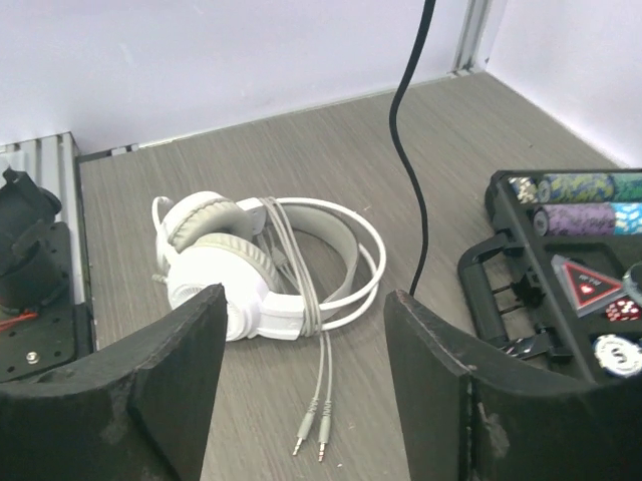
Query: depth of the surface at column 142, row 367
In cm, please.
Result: 8.0 cm
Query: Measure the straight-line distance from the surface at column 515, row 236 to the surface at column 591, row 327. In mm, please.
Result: 115 mm
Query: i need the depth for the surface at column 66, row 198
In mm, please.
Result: 554 mm
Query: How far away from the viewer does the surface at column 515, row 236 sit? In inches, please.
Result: 17.9 in
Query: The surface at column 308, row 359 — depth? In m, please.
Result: 0.409 m
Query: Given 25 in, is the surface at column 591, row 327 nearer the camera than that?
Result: Yes
